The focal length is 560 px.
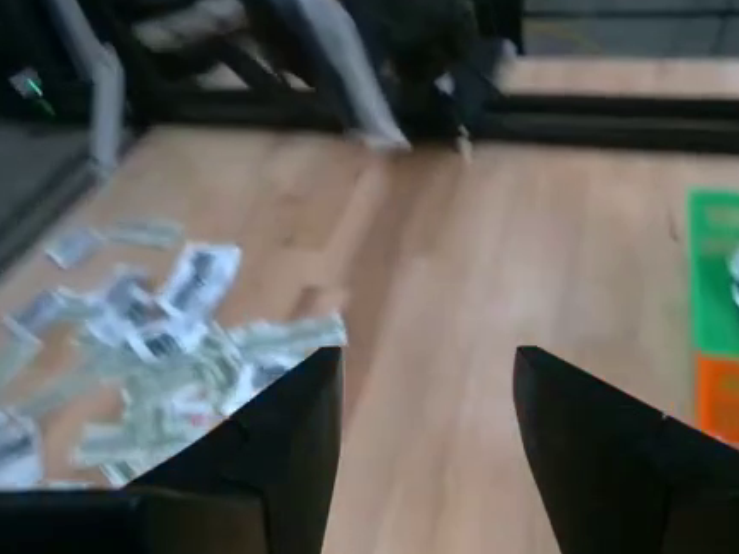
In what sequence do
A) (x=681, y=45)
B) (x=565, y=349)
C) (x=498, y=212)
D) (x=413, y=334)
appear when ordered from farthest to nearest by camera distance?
1. (x=681, y=45)
2. (x=498, y=212)
3. (x=413, y=334)
4. (x=565, y=349)

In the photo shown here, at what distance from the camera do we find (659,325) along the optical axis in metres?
0.395

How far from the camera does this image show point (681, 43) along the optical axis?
7.334 ft

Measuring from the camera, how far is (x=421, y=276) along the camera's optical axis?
0.467m

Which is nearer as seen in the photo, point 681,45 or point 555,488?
point 555,488

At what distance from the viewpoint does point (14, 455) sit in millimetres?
406

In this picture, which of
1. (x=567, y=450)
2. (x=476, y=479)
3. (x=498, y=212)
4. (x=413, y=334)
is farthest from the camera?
(x=498, y=212)

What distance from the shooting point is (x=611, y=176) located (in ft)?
1.690

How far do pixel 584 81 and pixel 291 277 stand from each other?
415 mm

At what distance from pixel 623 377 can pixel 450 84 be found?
1.153ft

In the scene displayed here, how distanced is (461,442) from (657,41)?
2496mm

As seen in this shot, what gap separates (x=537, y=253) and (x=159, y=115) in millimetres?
522

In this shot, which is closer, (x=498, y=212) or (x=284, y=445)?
(x=284, y=445)

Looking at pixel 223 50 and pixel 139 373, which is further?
pixel 139 373

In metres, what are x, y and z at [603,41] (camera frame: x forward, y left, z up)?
(2.363, -1.018, 1.023)

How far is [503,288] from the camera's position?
1.455 ft

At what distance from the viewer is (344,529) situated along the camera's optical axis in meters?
0.335

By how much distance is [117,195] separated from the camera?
2.051 feet

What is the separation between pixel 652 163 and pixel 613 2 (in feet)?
8.485

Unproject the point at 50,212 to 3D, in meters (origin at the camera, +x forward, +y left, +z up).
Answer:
(0.618, 0.352, 0.071)

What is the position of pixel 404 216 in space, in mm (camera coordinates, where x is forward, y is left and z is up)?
(524, -34, 57)

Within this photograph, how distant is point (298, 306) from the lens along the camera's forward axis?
0.466 metres

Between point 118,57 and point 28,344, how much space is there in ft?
1.209
